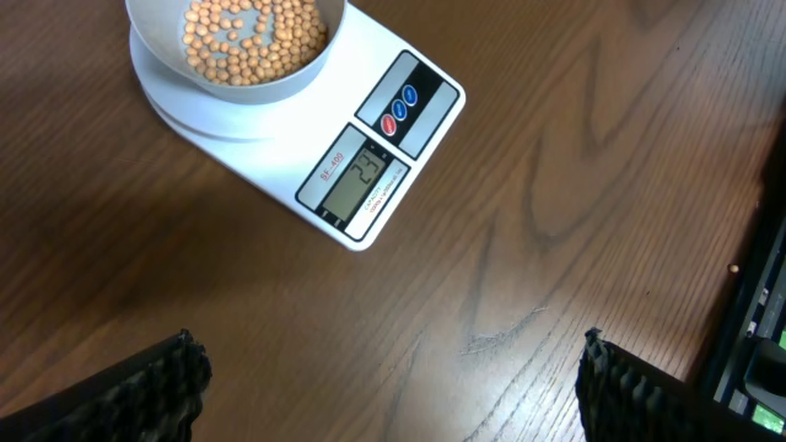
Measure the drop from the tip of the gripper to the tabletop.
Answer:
About 191 mm
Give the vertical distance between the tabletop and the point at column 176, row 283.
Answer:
About 0 mm
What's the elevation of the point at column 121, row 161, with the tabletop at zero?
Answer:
About 0 mm
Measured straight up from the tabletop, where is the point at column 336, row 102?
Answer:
About 24 mm
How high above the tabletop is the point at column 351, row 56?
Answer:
About 24 mm
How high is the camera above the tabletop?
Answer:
About 290 mm
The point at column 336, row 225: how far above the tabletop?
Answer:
About 18 mm
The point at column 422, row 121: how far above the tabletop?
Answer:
About 17 mm
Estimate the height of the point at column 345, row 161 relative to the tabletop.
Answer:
About 21 mm
